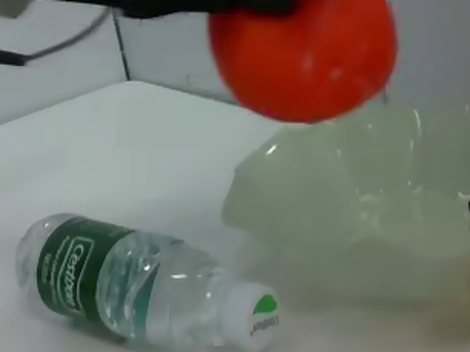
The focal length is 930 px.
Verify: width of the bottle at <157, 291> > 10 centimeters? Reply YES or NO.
NO

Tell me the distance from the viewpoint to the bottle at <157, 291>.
50.6 centimeters

